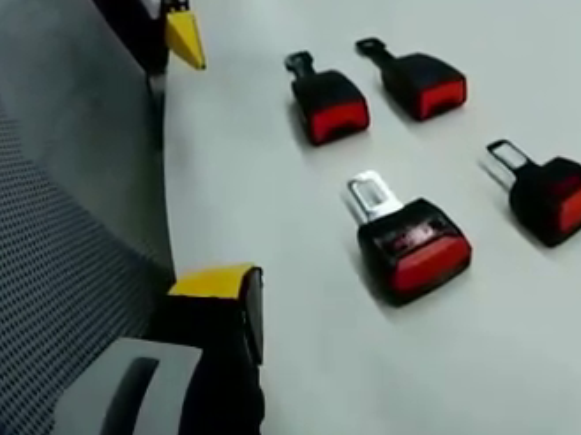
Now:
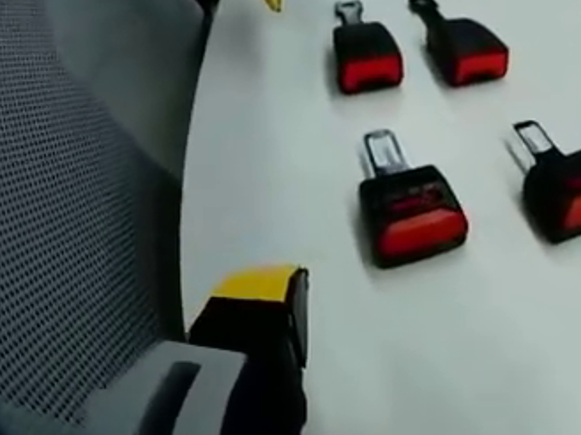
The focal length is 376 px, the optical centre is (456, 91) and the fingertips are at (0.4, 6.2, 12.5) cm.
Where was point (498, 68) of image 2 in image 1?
[459, 95]
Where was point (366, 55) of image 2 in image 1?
[329, 104]
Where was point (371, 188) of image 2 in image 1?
[370, 232]
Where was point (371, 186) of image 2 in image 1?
[369, 230]
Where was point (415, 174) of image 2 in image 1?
[409, 210]
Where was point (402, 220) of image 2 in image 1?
[408, 256]
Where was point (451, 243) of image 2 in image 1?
[458, 267]
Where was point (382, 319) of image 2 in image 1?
[410, 352]
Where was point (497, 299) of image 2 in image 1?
[513, 310]
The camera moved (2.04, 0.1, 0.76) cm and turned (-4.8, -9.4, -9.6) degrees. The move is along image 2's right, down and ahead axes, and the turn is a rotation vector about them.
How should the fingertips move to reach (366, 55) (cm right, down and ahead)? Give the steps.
In image 1: (329, 104)
Lens distortion: small
Corrected for the turn = (329, 104) rotated by (4.8, 9.4, 9.6) degrees = (396, 57)
Disparity in x = 396 − 366 = 30 px
Pixels from centre = 396 − 456 = -60 px
Depth = (focal length × move right − pixels from centre × move ahead) / disparity = (376 × 2.04 − (-60) × 0.76) / 30 = (767.04 − (-45.6)) / 30 = 812.64 / 30 = 27.1 cm
Right of the camera ≈ -6.6 cm
Down from the camera ≈ -2.7 cm
From the fingertips = (right, down, depth) − fingertips = (-6.6, -2.7, 27.1) − (0.4, 6.2, 12.5) = (-7.0, -8.9, 14.6) cm
Between the fingers? no
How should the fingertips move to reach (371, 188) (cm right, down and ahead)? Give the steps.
In image 1: (370, 232)
Lens distortion: too large to triangulate
Depth ≈ 19.4 cm
Right of the camera ≈ -4.5 cm
Down from the camera ≈ 5.2 cm
From the fingertips = (right, down, depth) − fingertips = (-4.5, 5.2, 19.4) − (0.4, 6.2, 12.5) = (-4.9, -1.0, 6.9) cm
Between the fingers? no
